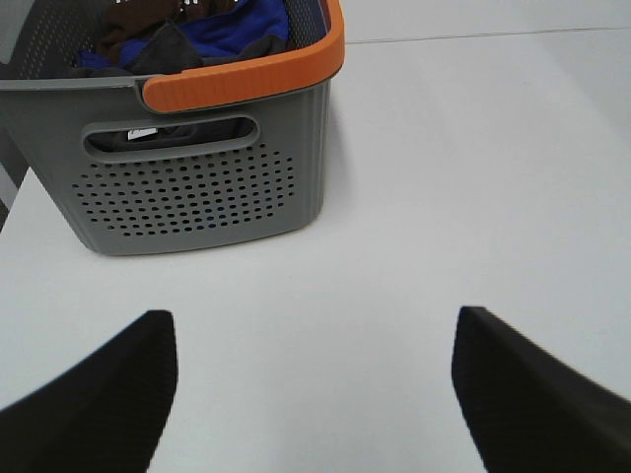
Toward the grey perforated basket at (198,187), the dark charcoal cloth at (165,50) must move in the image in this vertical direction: down.
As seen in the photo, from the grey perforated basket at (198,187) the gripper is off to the right.
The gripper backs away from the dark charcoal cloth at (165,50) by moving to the right.
